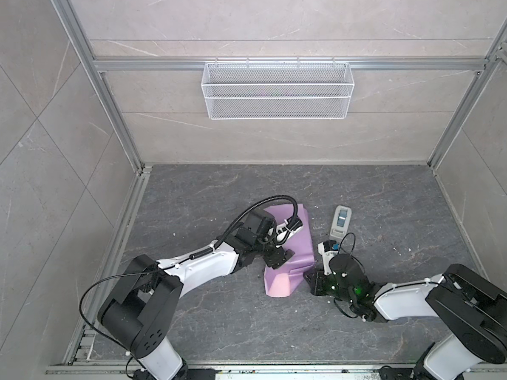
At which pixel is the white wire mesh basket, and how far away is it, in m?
(324, 92), 0.903 m
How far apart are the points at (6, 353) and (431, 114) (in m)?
1.36
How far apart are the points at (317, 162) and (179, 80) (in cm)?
59.6
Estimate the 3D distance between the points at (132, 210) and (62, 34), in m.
0.57
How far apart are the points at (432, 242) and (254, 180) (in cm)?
65.5
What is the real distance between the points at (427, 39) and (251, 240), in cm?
76.1
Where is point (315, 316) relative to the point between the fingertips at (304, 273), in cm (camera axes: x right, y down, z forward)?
2.4, 10.2, -5.6
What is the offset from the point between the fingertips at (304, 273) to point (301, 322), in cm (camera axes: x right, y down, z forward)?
-1.6, 11.5, -6.7
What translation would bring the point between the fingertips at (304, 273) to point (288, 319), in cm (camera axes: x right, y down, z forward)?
-5.2, 10.9, -6.1
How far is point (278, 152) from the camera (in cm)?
122.0
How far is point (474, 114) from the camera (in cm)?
104.0
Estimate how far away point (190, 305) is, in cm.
88.0
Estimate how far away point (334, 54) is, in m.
0.93
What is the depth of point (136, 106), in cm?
106.1
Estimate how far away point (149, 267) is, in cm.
48.6
